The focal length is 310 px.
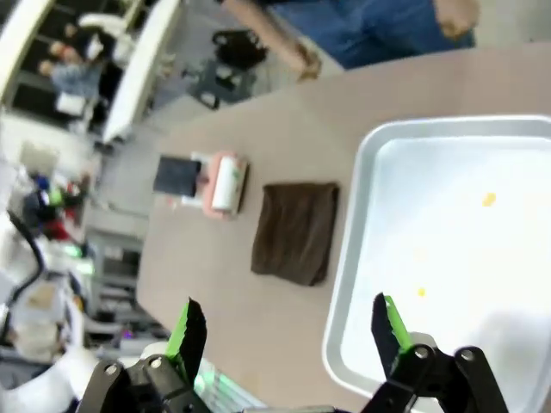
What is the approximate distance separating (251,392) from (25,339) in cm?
321.0

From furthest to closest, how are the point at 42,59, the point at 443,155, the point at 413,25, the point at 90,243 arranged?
the point at 42,59
the point at 90,243
the point at 413,25
the point at 443,155

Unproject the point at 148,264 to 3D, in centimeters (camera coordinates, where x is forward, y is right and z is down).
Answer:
(90.8, -39.2, 16.0)

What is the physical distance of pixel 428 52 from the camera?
55.9 centimetres

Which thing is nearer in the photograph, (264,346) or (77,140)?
(264,346)

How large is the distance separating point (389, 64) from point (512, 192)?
273 mm

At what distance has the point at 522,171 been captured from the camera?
277 millimetres

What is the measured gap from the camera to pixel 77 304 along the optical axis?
1989mm

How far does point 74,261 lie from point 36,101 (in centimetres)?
415.3

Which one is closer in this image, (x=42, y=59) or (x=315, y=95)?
(x=315, y=95)

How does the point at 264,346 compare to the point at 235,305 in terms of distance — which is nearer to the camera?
the point at 264,346

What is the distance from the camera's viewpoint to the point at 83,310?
193.0 centimetres

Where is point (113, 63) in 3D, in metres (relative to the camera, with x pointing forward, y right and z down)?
(3.320, -2.071, -1.908)

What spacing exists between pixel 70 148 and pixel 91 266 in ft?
12.65

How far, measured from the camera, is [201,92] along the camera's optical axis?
6.641ft

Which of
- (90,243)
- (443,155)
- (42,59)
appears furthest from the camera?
(42,59)

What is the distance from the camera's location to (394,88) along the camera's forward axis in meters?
0.42

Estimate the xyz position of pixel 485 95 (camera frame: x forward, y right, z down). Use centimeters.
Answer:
(31.9, 27.0, -15.1)

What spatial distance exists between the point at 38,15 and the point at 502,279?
601.6 cm

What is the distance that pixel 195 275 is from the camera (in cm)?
69.9

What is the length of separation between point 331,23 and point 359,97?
21.2cm

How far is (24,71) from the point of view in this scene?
3637mm

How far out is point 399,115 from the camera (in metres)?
0.41
